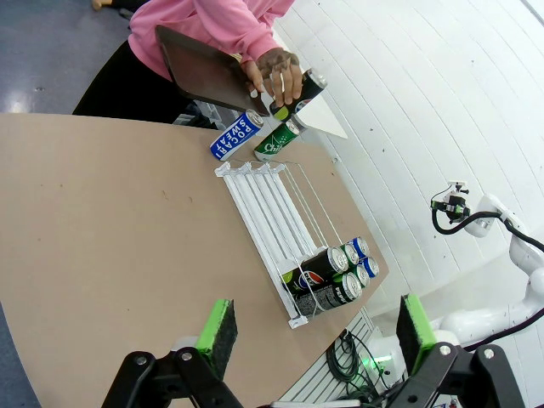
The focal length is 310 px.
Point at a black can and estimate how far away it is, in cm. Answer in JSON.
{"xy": [344, 289], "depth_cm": 54.4}
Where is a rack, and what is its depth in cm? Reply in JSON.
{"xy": [270, 212], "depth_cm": 73.6}
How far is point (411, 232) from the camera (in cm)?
190.4
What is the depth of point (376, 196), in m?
2.040
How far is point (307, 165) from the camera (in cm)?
105.1
